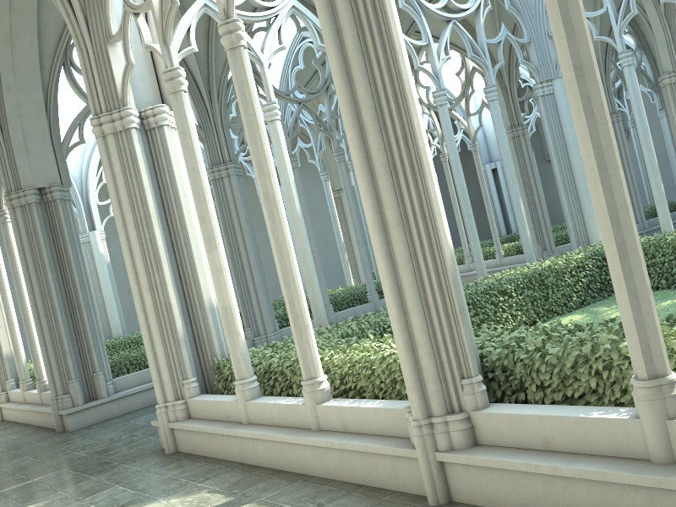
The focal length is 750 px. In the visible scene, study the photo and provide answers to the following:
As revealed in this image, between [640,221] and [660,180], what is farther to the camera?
[640,221]

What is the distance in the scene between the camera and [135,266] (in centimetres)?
890

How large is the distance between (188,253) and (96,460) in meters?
2.91

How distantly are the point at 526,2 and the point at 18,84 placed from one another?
9072 mm

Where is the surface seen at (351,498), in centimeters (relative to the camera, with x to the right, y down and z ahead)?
(11, 186, 571)

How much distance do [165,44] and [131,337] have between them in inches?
580

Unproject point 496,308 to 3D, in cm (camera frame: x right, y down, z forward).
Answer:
(231, 79, 1089)

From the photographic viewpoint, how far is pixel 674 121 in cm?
1667

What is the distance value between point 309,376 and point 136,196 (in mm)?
3524

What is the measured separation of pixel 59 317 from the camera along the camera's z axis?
12524 mm

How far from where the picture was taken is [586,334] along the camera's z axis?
4838 mm

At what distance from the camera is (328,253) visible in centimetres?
3179

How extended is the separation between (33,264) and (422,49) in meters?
14.3

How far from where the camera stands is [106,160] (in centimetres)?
888

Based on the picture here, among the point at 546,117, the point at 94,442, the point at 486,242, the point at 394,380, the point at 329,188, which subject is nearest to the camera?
the point at 394,380

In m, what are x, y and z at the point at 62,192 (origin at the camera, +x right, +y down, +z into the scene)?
(-4.72, -1.05, 12.87)

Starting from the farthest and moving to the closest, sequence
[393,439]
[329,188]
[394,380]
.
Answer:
[329,188] > [394,380] > [393,439]

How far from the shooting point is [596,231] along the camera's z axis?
1379cm

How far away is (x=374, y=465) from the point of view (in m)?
5.79

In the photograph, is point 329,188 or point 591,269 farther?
point 329,188

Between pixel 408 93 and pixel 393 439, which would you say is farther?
pixel 393 439

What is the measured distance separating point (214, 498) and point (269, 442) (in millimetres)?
738

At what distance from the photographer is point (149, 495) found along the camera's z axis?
720cm
